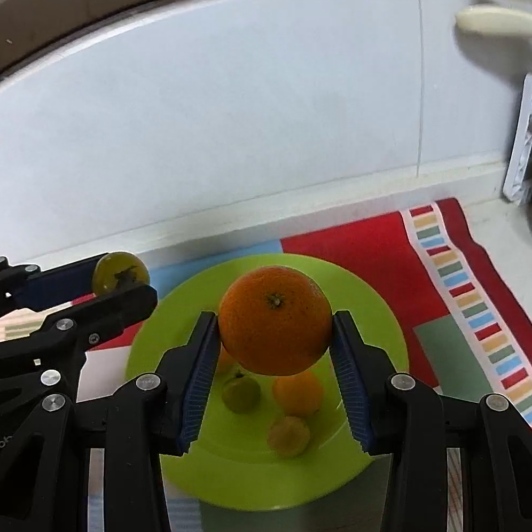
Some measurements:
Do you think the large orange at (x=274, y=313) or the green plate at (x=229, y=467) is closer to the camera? large orange
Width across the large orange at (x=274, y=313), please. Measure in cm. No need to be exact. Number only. 4
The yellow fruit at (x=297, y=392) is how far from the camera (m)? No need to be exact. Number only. 0.19
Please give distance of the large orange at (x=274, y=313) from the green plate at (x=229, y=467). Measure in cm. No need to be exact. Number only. 15
